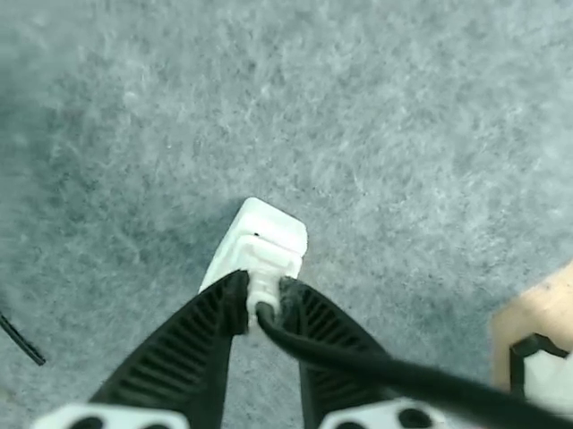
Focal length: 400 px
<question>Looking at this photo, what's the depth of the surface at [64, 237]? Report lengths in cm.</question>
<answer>18.1 centimetres.</answer>
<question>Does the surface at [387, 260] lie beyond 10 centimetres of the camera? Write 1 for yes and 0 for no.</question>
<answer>1</answer>
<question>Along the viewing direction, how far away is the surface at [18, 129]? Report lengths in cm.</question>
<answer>16.4 centimetres.</answer>
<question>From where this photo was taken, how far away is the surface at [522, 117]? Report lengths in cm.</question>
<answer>15.0 centimetres.</answer>
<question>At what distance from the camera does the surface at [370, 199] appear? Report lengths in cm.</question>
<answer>16.6 centimetres.</answer>
